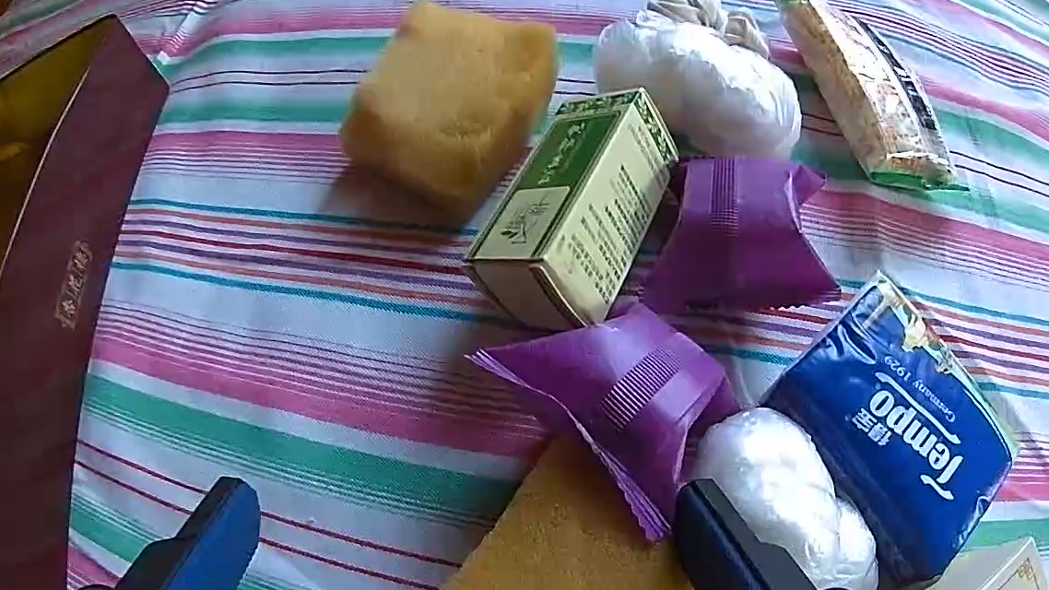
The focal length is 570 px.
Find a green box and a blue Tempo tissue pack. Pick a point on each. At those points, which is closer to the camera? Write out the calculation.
Green box: at (551, 255), depth ≈ 13.6 cm
Blue Tempo tissue pack: at (905, 430), depth ≈ 10.6 cm
Comparison: 10.6 < 13.6
Answer: blue Tempo tissue pack
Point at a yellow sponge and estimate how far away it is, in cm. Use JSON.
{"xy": [449, 101], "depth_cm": 17.5}
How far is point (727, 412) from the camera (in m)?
0.12
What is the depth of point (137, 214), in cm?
21.4
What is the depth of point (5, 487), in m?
0.13
